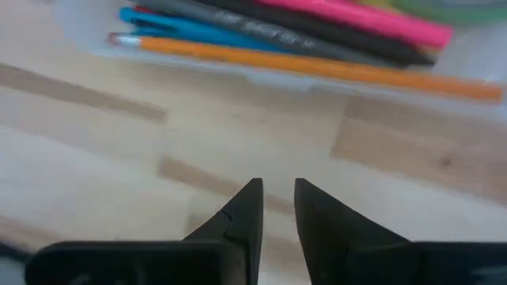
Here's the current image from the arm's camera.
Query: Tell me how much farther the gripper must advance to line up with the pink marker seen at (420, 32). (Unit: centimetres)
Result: 1.9 centimetres
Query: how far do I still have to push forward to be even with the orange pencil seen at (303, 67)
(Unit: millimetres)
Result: 18 millimetres
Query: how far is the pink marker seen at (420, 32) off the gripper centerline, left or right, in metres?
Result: Right by 0.058 metres
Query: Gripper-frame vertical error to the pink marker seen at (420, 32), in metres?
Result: Up by 0.062 metres
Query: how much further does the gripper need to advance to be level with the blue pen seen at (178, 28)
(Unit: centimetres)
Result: 3.9 centimetres
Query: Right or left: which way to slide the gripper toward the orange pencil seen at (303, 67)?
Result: Right
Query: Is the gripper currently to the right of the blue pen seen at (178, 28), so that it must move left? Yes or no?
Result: Yes
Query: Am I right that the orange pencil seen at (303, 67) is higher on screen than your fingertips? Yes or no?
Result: Yes
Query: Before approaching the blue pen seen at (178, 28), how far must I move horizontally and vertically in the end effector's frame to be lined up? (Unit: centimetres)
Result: Left by 4.7 centimetres and up by 6.5 centimetres
